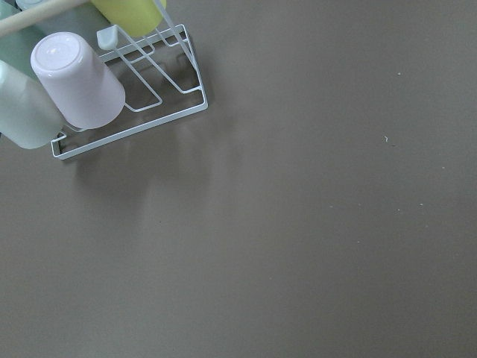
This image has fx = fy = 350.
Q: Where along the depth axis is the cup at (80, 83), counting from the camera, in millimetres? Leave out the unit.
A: 344
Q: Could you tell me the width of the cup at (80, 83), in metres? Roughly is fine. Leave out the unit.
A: 0.06
